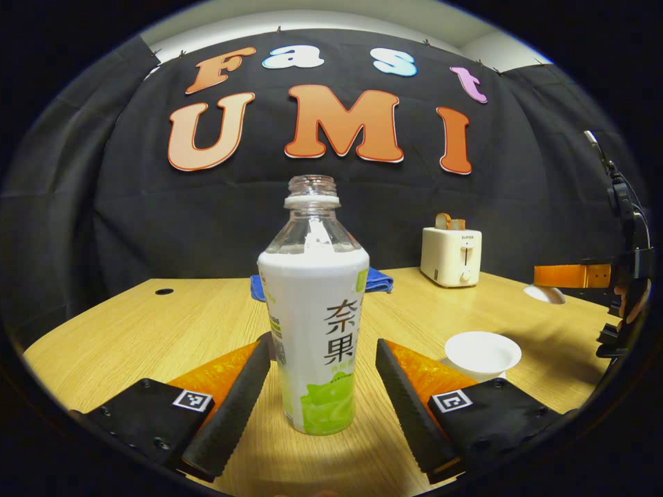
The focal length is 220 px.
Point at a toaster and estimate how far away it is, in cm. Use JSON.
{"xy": [455, 271], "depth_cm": 50.8}
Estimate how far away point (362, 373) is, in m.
0.230
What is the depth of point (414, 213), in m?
0.678
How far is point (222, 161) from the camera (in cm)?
55.7
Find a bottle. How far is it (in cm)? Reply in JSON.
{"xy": [313, 259], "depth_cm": 9.9}
